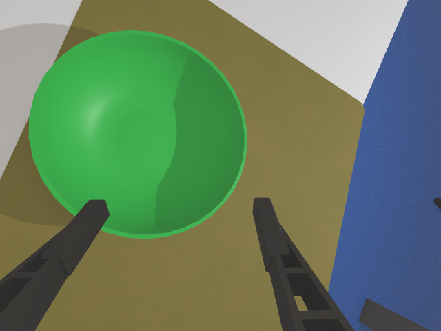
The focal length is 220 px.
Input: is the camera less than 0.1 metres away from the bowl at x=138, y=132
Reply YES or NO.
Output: NO
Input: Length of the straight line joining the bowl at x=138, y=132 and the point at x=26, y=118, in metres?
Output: 0.082 metres
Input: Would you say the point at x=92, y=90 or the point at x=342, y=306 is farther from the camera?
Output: the point at x=342, y=306
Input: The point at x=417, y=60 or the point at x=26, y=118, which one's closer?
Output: the point at x=26, y=118
